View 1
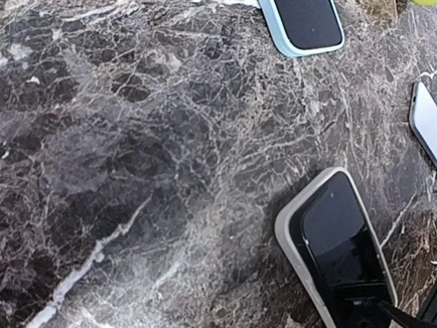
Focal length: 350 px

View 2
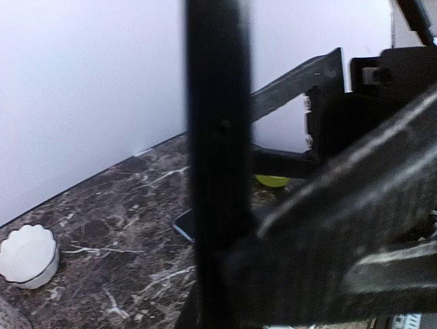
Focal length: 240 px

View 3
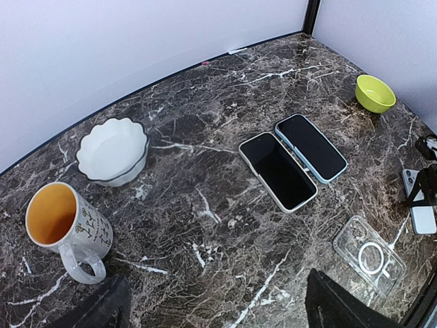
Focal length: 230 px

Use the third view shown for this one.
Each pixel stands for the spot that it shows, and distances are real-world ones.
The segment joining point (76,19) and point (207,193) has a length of 41.4 cm.
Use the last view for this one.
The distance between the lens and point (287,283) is 30.0 cm.
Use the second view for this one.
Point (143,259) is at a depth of 39.4 cm.
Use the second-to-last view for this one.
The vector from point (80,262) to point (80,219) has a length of 11.6 cm.
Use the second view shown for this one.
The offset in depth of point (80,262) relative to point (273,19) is -27.8 cm.
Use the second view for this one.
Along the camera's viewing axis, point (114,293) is 32.7 cm out.
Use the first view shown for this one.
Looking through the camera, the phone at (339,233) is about 21.7 cm away.
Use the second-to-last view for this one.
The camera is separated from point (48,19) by 33.7 cm.
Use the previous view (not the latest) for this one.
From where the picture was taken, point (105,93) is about 54.0 cm away.
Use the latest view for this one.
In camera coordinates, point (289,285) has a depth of 29.8 cm.
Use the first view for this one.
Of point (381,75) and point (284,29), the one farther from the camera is point (381,75).
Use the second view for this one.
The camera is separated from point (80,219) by 44.7 cm.
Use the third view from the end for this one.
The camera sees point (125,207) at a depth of 15.6 cm.
